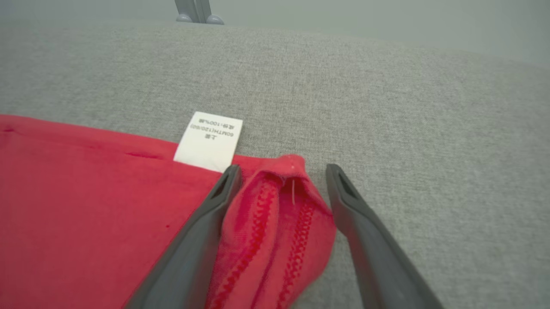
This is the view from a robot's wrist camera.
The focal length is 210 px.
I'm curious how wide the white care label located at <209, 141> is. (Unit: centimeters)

Maybe 2.8 cm.

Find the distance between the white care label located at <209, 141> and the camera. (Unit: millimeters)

108 mm, roughly.

